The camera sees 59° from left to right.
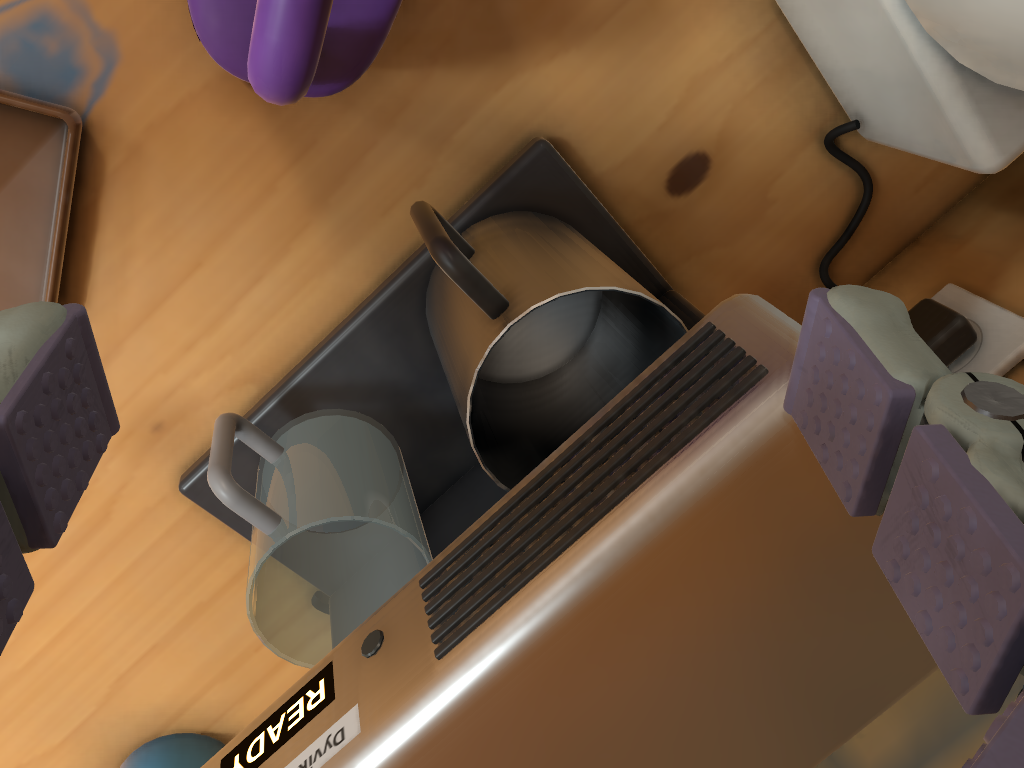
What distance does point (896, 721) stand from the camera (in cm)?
46.3

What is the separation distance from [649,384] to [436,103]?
286 millimetres

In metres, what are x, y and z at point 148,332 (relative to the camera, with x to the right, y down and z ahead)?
(-0.220, -0.031, 0.544)

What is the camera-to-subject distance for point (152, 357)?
21.67 inches

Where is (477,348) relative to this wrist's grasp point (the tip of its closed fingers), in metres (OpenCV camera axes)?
(-0.008, -0.012, 0.284)

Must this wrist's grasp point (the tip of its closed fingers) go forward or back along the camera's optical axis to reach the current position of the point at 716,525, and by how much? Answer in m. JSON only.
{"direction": "forward", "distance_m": 0.137}

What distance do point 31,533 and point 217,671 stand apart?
0.593m

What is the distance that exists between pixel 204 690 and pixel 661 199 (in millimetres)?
479

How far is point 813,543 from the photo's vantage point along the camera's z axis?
0.949 feet

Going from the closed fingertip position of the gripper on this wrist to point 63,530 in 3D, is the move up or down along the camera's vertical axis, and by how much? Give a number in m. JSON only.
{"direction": "down", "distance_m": 0.024}

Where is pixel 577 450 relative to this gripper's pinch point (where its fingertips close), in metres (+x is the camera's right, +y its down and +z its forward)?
(0.031, 0.028, 0.175)

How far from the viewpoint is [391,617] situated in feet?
1.071

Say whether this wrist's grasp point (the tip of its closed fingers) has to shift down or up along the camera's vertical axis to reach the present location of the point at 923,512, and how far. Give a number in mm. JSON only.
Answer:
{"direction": "down", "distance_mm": 20}

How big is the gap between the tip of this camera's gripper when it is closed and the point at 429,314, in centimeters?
40.5

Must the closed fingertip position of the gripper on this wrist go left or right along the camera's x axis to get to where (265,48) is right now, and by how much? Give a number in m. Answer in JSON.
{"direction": "left", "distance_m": 0.073}

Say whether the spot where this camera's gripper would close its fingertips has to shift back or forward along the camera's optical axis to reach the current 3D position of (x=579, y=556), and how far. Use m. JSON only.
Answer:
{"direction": "forward", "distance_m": 0.140}

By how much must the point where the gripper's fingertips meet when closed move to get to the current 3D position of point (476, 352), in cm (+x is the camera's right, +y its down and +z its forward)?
(-0.8, -1.0, 28.3)

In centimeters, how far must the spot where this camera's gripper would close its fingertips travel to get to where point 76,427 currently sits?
5.5

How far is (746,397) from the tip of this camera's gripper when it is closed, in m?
0.156

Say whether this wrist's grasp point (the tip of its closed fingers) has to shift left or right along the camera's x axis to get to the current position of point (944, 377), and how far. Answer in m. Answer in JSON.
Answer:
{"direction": "right", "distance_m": 0.064}
